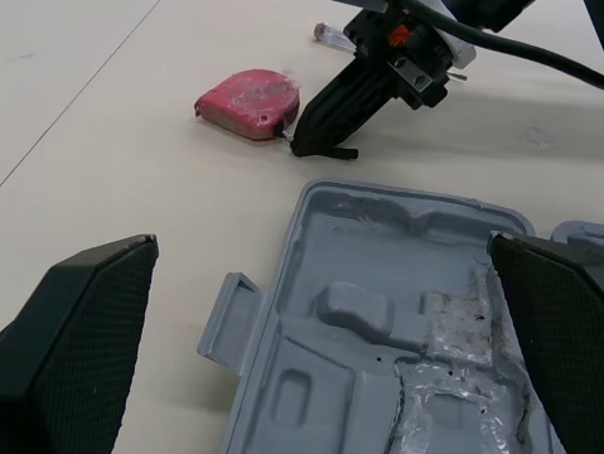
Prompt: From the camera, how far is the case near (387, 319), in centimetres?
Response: 23 centimetres

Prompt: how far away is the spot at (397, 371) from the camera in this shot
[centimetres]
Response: 22 centimetres

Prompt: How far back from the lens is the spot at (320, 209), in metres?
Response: 0.28 metres

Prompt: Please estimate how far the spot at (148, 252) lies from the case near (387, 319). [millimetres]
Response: 153 millimetres

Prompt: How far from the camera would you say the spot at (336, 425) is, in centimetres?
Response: 20 centimetres

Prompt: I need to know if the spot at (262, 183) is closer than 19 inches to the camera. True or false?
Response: True

